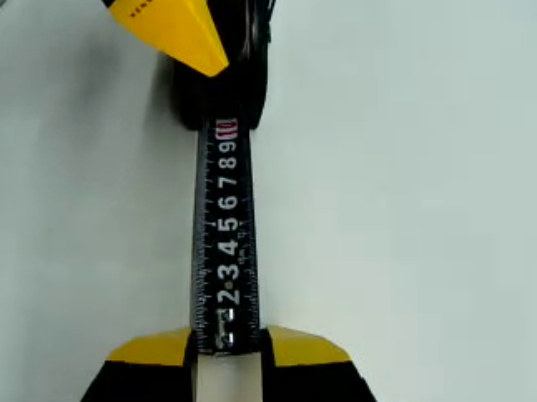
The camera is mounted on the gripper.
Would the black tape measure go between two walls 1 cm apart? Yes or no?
No
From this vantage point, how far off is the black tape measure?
13.2 cm
